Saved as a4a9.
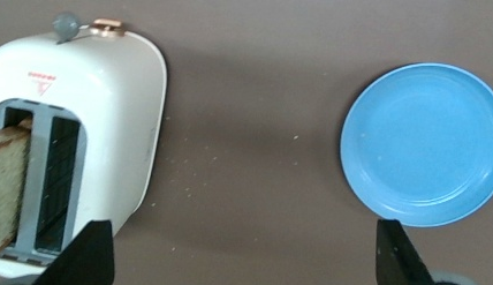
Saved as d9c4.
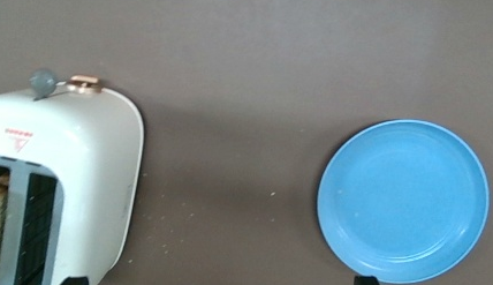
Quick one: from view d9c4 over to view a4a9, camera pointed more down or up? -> down
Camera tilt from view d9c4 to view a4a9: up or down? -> down
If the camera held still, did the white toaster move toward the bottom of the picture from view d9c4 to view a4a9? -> no
